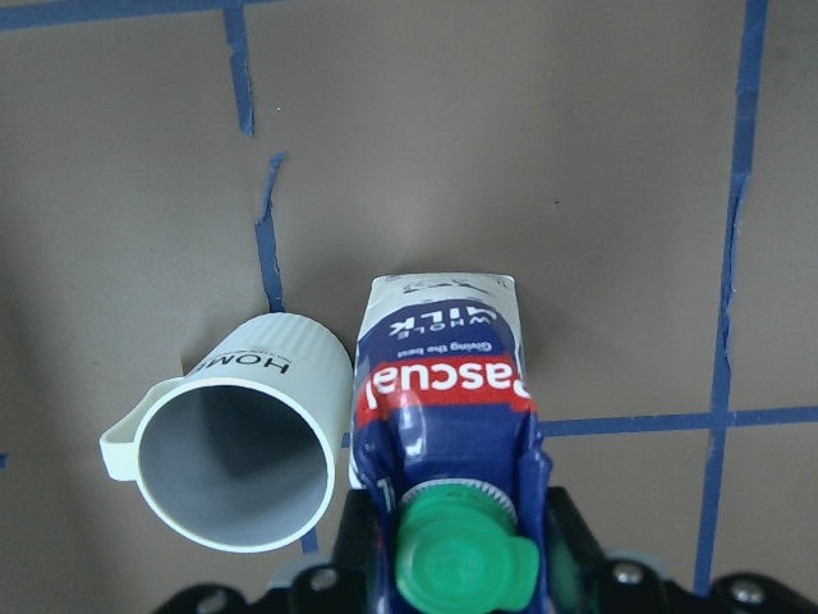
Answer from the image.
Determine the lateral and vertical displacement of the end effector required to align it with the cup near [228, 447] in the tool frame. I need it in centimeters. Left 10.7 centimeters / down 3.1 centimeters.
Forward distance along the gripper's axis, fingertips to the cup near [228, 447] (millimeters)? 144 millimeters.
